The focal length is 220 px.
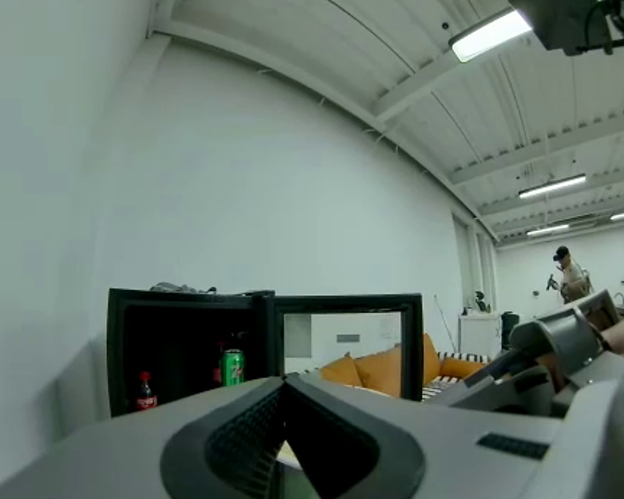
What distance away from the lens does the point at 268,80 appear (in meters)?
1.479

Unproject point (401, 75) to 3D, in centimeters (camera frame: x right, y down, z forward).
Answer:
(84.9, -156.4, 167.0)

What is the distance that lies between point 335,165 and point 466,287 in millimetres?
3127

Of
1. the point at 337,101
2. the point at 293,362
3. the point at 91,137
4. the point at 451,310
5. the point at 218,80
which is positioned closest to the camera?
the point at 293,362

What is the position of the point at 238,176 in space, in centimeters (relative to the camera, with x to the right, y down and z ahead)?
(-40.1, -41.4, 114.2)

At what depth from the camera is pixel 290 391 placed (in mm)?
93

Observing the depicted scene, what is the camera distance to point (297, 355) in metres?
0.492

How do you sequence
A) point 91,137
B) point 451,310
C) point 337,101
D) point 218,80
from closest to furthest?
1. point 91,137
2. point 218,80
3. point 337,101
4. point 451,310

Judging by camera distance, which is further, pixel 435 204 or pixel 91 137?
pixel 435 204

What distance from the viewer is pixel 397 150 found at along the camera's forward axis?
2412mm

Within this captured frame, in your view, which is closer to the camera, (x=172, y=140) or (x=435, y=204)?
(x=172, y=140)

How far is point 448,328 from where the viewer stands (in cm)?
248.1

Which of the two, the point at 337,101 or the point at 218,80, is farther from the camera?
the point at 337,101

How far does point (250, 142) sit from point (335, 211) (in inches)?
29.01

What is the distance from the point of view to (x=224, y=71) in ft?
4.073

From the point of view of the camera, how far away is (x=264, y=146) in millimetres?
1300

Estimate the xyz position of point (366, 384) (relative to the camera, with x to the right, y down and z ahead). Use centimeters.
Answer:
(14.3, 32.7, 47.9)

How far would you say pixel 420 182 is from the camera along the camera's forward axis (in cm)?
266.3

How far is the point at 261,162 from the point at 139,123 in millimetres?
727

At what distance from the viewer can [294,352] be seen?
1.619 ft

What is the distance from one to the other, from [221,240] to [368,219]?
1.207 meters

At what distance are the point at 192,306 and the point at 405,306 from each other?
50.2 cm

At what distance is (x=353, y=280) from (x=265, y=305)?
3.681 ft
